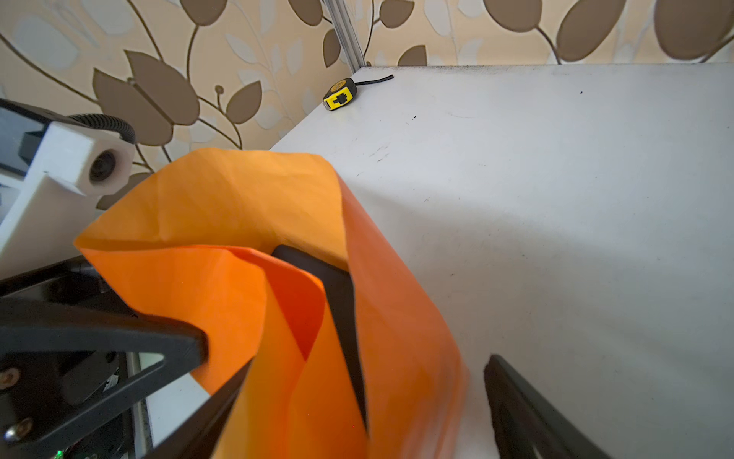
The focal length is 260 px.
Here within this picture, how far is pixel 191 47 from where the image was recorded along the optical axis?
0.52m

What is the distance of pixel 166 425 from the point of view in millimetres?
283

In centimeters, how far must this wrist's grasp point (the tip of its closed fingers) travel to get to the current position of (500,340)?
16.6

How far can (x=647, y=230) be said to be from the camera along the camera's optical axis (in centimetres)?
22.5

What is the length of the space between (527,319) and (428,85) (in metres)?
0.45

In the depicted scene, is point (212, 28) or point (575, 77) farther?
point (212, 28)

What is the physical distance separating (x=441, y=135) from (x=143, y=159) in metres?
0.59

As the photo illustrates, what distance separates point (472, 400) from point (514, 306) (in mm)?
81

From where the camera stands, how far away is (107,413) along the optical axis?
4.90 inches

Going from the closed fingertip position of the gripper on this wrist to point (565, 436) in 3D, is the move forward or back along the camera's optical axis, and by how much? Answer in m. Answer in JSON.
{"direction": "back", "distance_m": 0.034}

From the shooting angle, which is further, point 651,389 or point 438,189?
point 438,189

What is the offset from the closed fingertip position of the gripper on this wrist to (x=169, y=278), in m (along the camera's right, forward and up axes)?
(-0.098, 0.027, 0.027)

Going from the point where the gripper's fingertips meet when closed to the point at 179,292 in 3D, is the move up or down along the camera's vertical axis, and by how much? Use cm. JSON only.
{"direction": "up", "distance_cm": 2.1}

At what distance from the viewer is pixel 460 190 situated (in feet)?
1.06

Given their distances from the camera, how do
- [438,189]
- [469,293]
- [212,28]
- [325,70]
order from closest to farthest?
[469,293] → [438,189] → [212,28] → [325,70]

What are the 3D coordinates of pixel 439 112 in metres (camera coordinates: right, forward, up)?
(0.116, 0.445, 0.182)

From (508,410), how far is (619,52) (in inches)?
20.62

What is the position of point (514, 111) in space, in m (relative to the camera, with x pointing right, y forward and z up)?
(0.208, 0.377, 0.156)

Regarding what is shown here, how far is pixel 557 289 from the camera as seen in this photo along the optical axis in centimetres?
22.3

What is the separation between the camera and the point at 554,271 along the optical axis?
23.2 cm

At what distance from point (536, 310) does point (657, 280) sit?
0.296 feet

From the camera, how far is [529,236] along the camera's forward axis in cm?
25.9

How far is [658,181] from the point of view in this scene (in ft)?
0.81

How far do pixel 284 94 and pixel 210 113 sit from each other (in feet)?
0.60

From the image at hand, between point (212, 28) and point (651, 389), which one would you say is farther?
point (212, 28)

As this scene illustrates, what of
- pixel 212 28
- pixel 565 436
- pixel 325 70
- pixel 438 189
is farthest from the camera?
pixel 325 70

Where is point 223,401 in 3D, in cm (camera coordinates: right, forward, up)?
(-4.1, 7.1, -4.6)
